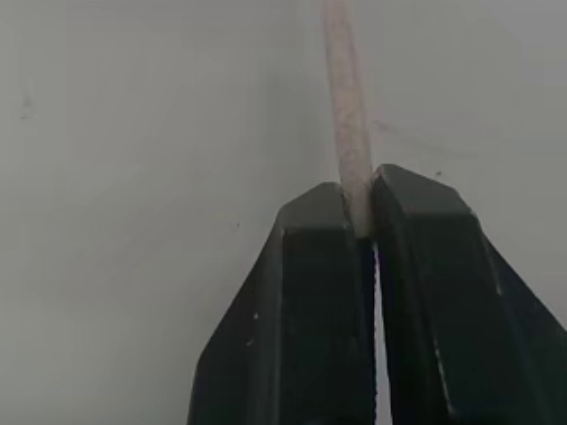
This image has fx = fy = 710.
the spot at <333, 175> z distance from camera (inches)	5.4
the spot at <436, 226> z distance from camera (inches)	3.0
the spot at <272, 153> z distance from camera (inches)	5.5
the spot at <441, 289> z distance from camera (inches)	2.7
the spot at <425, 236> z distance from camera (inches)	2.9
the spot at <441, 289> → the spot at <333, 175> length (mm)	69
